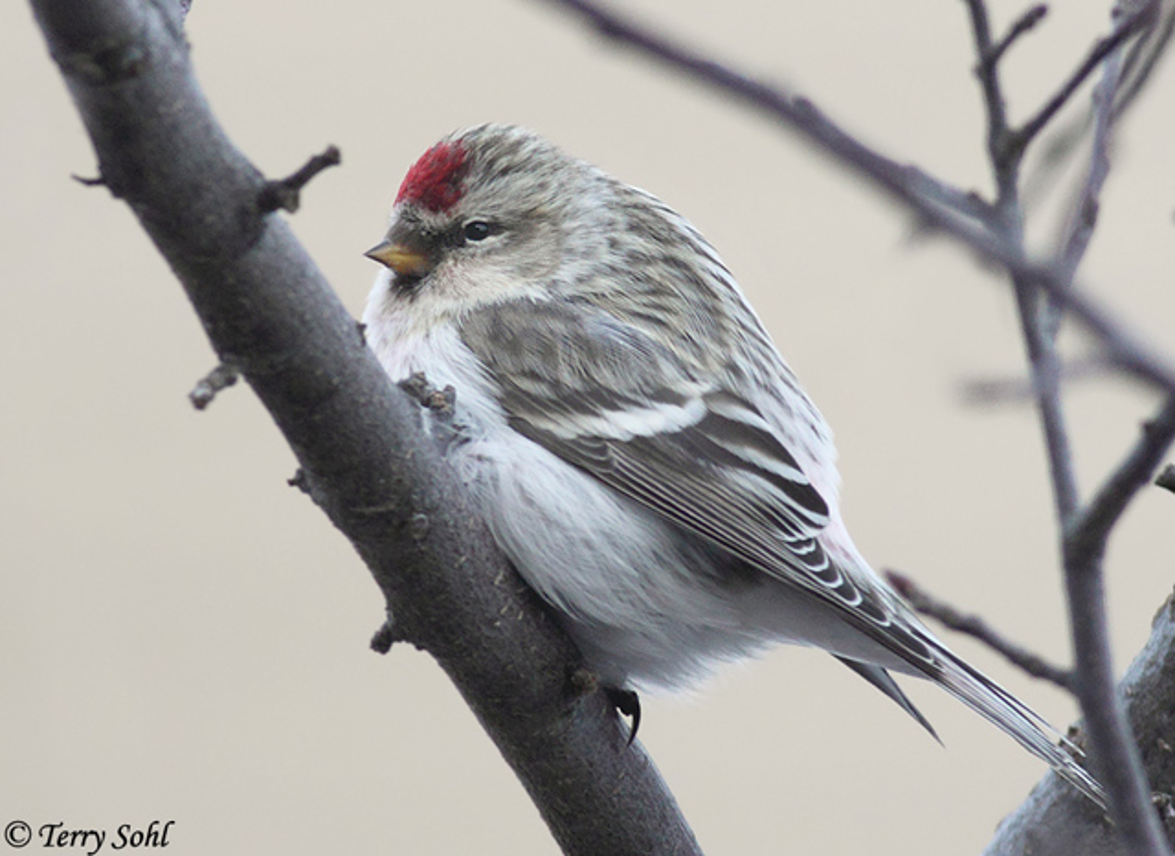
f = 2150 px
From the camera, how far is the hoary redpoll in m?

0.283

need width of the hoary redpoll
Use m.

0.045

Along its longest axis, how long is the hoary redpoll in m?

0.124

